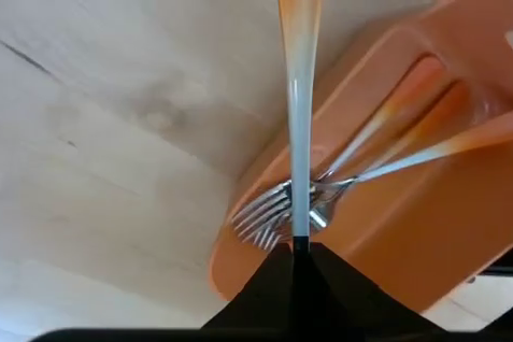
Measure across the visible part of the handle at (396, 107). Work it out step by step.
Actual span ~ 10.6 cm
Edges: (328, 177), (441, 63)
Span in pixels = sqrt((441 - 328)**2 + (177 - 63)**2) = 161 px
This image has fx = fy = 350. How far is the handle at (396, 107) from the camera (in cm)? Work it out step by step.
Distance from the camera = focal length * actual span / span in pixels = 350 * 10.6 / 161 = 23.0 cm
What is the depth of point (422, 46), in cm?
22.2
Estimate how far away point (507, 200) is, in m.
0.224
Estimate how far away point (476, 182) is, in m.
0.244
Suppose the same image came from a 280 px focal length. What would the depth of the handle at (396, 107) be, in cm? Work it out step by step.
Distance from the camera = focal length * actual span / span in pixels = 280 * 10.6 / 161 = 18.4 cm
